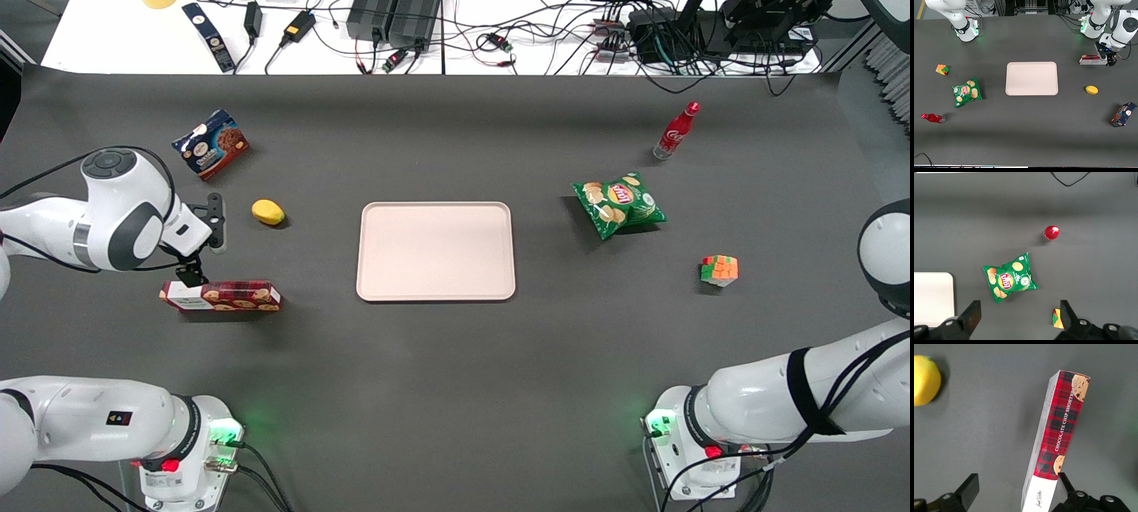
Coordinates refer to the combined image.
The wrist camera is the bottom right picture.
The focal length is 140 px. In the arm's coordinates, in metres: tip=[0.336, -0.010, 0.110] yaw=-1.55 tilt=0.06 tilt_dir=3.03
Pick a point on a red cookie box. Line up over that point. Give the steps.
Red cookie box: pixel (1059, 434)
Going straight down, the gripper lands at: (1020, 444)
Error right in the image ≈ 0.053 m
Error up in the image ≈ 0.044 m
Image right, in the arm's axes = (cos(yaw), sin(yaw)) = (cos(-1.55), sin(-1.55)) = (0.021, -1.000)
Image up, in the arm's axes = (-sin(yaw), cos(yaw)) = (1.000, 0.021)
Move = error right × image right + error up × image up = 0.053 × (0.021, -1.000) + 0.044 × (1.000, 0.021) = (0.045, -0.052) m
New position = tip + move = (0.336, -0.010) + (0.045, -0.052) = (0.381, -0.062) m
Length of the move = √(0.045² + (-0.052)²) = 0.069 m
Already lined up (within 0.02 m)? 0.069 ≥ 0.02, so no
